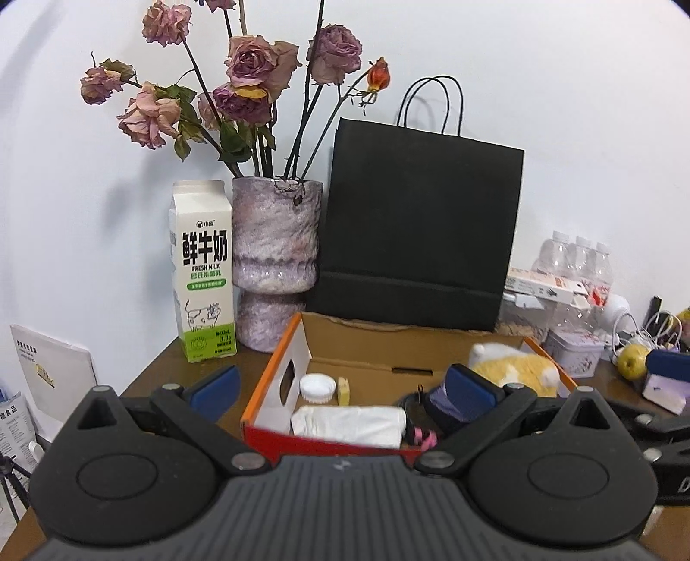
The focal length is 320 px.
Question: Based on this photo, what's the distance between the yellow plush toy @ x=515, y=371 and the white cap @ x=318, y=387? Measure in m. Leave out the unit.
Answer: 0.212

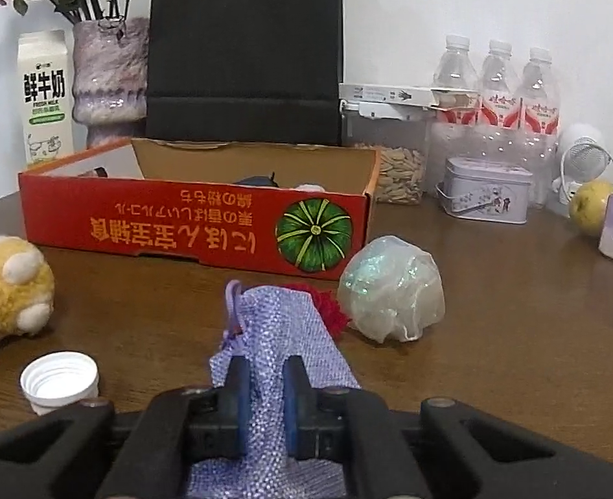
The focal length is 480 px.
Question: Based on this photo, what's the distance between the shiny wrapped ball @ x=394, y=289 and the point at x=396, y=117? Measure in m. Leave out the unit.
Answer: 0.344

